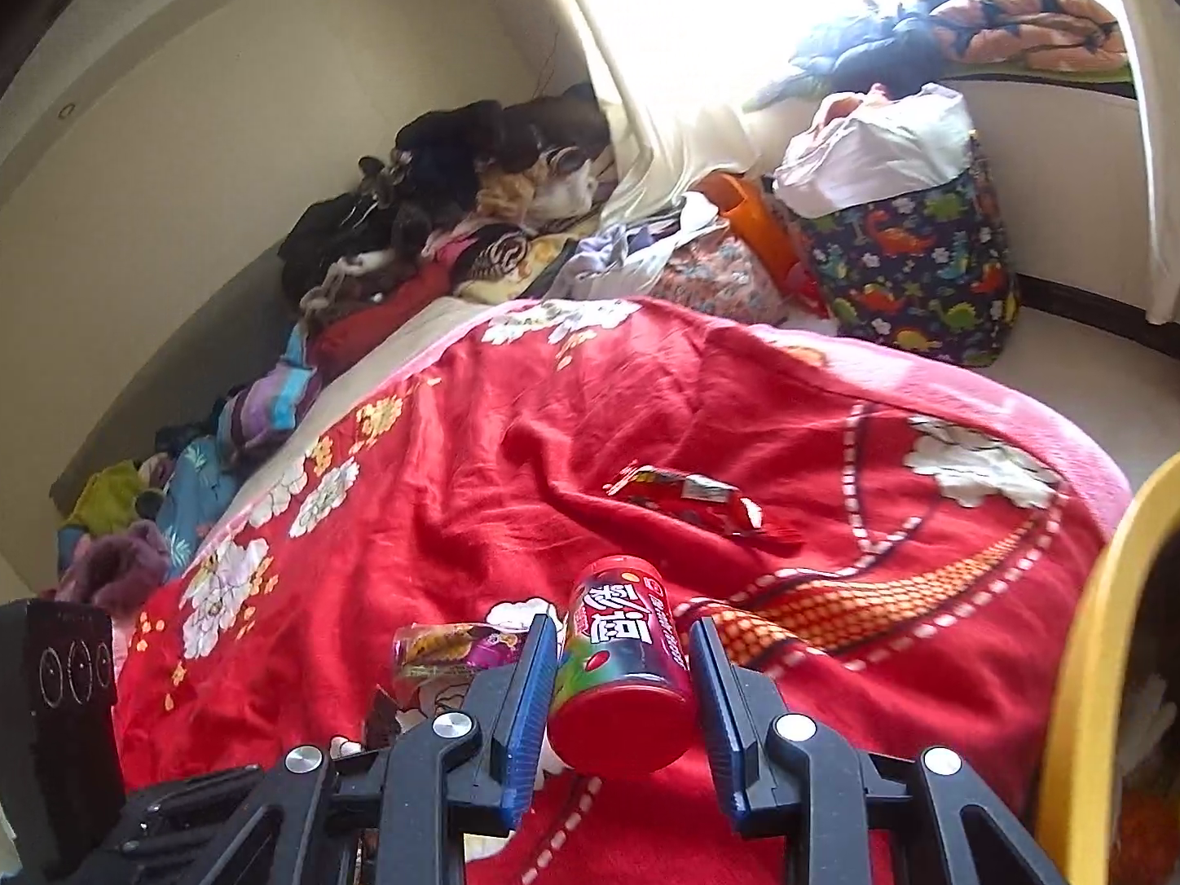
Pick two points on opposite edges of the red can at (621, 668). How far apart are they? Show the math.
Real span ~ 2.8 cm
Edges: (559, 668), (688, 668)
Apparent span = 688 - 559 = 129 px
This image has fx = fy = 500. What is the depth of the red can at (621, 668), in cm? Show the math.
Depth = focal length * real span / apparent span = 500 * 2.8 / 129 = 10.9 cm
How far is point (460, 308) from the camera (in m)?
1.097
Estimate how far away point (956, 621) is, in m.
0.145
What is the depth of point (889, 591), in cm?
16.3
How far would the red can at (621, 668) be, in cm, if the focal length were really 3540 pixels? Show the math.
Depth = focal length * real span / apparent span = 3540 * 2.8 / 129 = 76.8 cm
